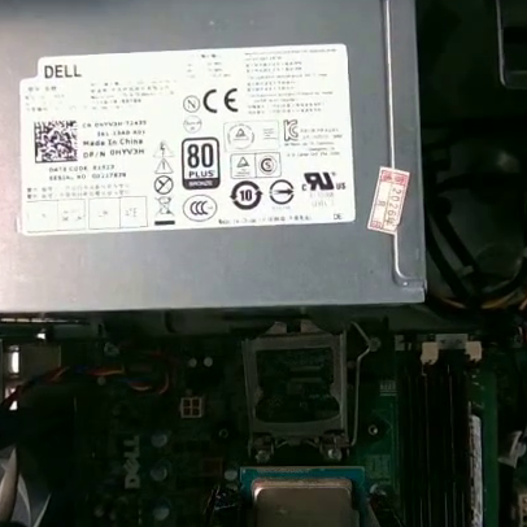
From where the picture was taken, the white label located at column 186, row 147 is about 12.0 centimeters away.
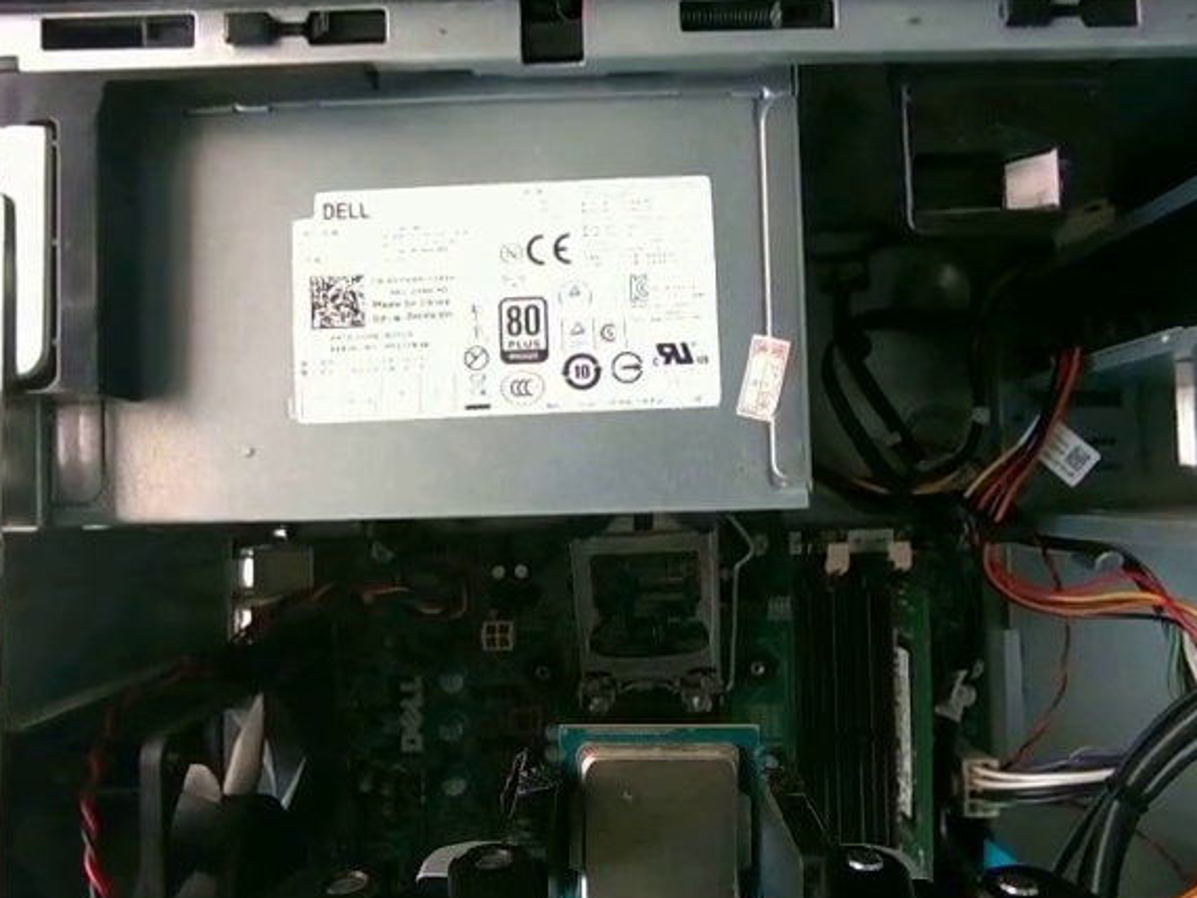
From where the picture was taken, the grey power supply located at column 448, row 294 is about 15.2 centimeters away.
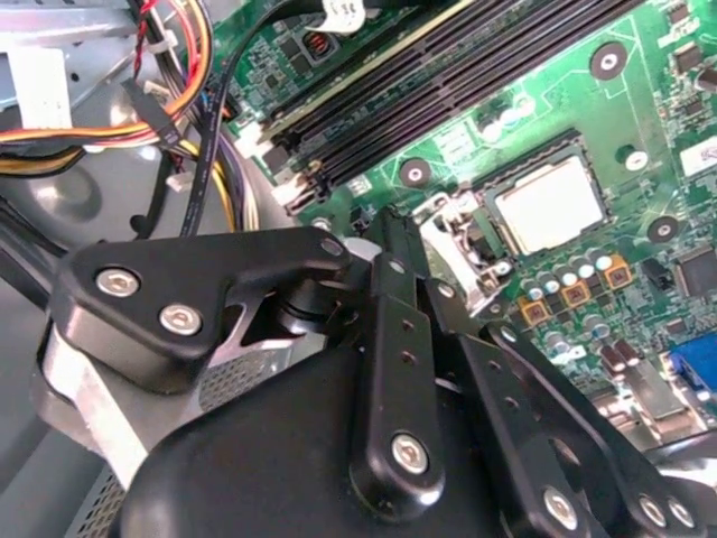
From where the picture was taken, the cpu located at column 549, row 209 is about 17.2 centimeters away.
